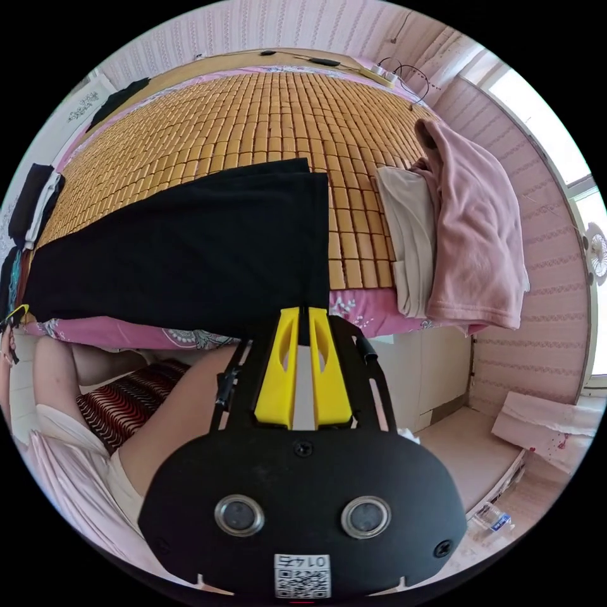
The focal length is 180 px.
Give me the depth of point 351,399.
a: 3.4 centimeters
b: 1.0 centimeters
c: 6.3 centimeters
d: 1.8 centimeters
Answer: c
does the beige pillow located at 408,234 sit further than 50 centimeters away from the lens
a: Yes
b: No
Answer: b
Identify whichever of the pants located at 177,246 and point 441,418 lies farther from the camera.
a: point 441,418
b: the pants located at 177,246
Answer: a
